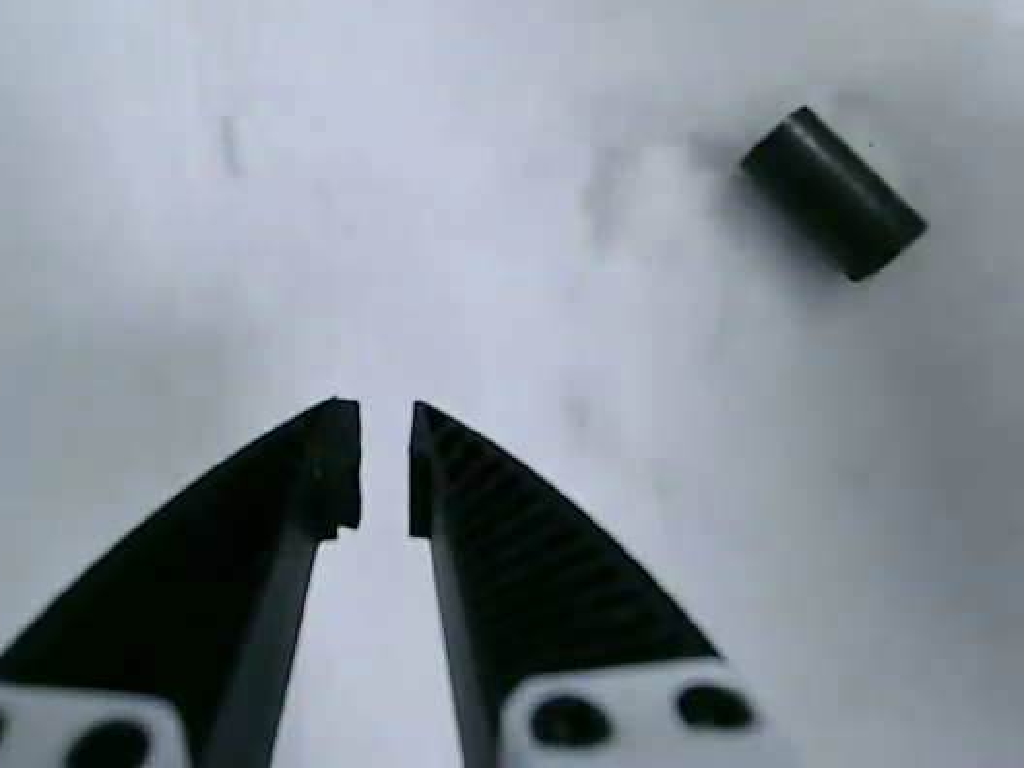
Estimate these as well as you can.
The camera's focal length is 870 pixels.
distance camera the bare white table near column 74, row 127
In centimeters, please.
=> 22.8 centimeters.
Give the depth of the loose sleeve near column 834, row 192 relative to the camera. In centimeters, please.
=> 17.3 centimeters.
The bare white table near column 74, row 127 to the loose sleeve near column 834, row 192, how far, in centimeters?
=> 18.0 centimeters.
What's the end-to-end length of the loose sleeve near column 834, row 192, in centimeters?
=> 3.4 centimeters.
